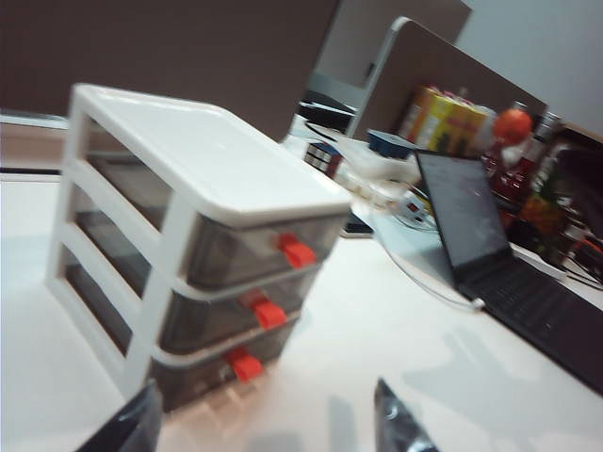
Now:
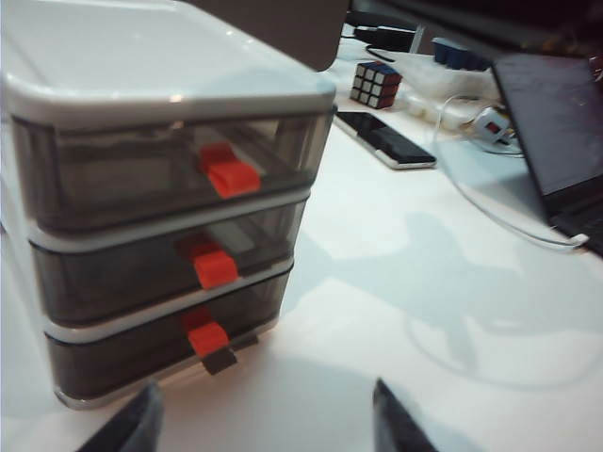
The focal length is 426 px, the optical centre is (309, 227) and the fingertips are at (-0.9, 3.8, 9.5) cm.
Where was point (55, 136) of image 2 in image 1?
[221, 228]
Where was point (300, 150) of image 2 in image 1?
[319, 234]
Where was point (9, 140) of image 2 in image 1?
[186, 227]
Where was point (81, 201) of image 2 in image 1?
[218, 267]
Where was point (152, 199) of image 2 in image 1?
[251, 266]
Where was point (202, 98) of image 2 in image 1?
[295, 206]
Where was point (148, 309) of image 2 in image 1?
[219, 344]
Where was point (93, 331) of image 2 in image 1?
[187, 358]
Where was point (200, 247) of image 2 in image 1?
[259, 299]
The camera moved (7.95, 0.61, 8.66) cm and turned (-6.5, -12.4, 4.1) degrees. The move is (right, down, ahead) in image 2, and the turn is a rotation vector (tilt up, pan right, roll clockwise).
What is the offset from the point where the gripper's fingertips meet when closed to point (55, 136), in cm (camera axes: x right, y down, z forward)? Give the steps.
In image 1: (221, 228)
Lens distortion: small
Corrected for the turn = (221, 228) rotated by (6.5, 12.4, -4.1) degrees = (313, 183)
Parallax in x = 313 - 55 = 258 px
Pixels from centre = 313 - 309 = 4 px
Depth = (focal length * move right - pixels from centre * move ahead) / parallax = (426 * 7.95 - 4 * 8.66) / 258 = (3386.7 - 34.64) / 258 = 3352.06 / 258 = 13.0 cm
Right of the camera = (x - centre x) * depth / focal length = (55 - 309) * 13.0 / 426 = -7.8 cm
Down from the camera = (y - centre y) * depth / focal length = (136 - 227) * 13.0 / 426 = -2.8 cm
Offset = (right, down, depth) - fingertips = (-7.8, -2.8, 13.0) - (-0.9, 3.8, 9.5) = (-6.9, -6.6, 3.5) cm
Would the fingertips close on that exact spot? no
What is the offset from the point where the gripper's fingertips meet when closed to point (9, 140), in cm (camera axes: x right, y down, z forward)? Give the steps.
In image 1: (186, 227)
Lens distortion: small
Corrected for the turn = (186, 227) rotated by (6.5, 12.4, -4.1) degrees = (280, 185)
Parallax in x = 280 - 9 = 271 px
Pixels from centre = 280 - 309 = -29 px
Depth = (focal length * move right - pixels from centre * move ahead) / parallax = (426 * 7.95 - (-29) * 8.66) / 271 = (3386.7 - (-251.14)) / 271 = 3637.84 / 271 = 13.4 cm
Right of the camera = (x - centre x) * depth / focal length = (9 - 309) * 13.4 / 426 = -9.4 cm
Down from the camera = (y - centre y) * depth / focal length = (140 - 227) * 13.4 / 426 = -2.7 cm
Offset = (right, down, depth) - fingertips = (-9.4, -2.7, 13.4) - (-0.9, 3.8, 9.5) = (-8.5, -6.5, 3.9) cm
Would the fingertips close on that exact spot? no
